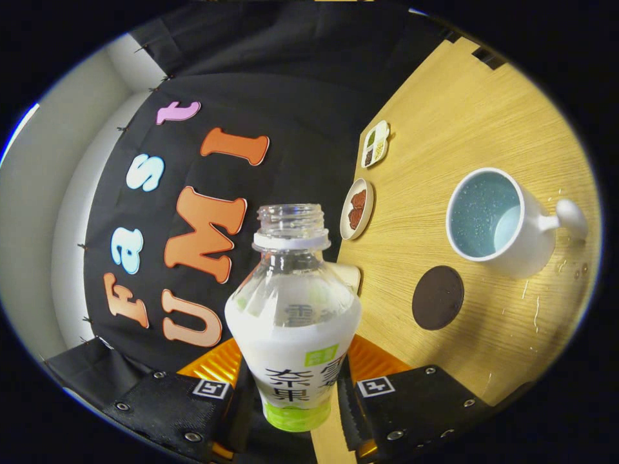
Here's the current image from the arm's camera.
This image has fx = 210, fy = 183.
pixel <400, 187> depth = 43 cm
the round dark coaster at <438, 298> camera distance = 23 cm
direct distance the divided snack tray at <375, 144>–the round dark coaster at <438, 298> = 56 cm
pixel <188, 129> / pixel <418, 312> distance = 111 cm
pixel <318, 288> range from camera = 8 cm
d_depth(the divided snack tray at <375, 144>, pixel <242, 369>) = 51 cm
